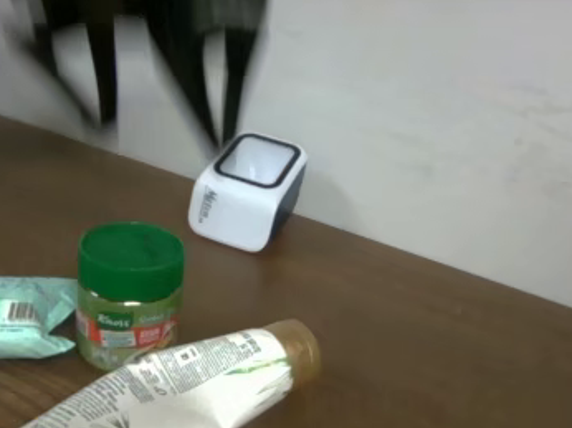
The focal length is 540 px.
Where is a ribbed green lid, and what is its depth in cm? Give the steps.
Location: (131, 253)
Endpoints: (80, 261), (182, 261)
Span in the image = 182 - 80 = 102 px
Physical span ≈ 6.1 cm
Depth = focal length * physical span / span in the image = 540 * 6.1 / 102 = 32.3 cm
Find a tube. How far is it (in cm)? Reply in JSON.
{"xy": [182, 394], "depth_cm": 30.2}
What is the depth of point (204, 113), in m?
0.27
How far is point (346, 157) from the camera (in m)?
0.62
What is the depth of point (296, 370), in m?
0.34
